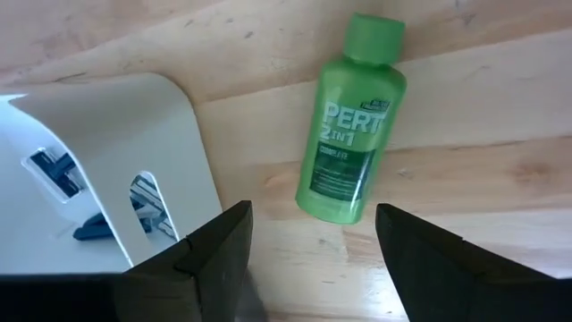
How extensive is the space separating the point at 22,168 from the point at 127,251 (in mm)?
195

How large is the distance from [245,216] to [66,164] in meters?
0.186

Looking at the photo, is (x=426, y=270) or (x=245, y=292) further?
(x=245, y=292)

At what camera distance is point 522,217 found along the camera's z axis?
0.150 meters

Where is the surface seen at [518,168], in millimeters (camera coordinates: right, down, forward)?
(111, 2, 138)

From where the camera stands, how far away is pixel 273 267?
22.4 centimetres

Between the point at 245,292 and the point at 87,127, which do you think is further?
the point at 245,292

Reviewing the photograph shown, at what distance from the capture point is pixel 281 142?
6.62 inches

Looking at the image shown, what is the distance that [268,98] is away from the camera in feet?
0.517

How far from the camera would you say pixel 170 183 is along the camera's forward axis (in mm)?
148

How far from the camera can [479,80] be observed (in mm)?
126

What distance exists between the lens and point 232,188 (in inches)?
7.70

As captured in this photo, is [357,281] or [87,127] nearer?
[87,127]

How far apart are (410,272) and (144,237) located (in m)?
0.109

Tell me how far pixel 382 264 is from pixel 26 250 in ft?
0.919

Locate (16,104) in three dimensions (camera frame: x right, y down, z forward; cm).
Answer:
(-9.5, -2.1, 10.0)

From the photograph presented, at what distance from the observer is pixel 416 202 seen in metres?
0.163

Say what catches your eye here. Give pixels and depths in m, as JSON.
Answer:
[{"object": "green bottle", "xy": [351, 120], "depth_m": 0.122}]
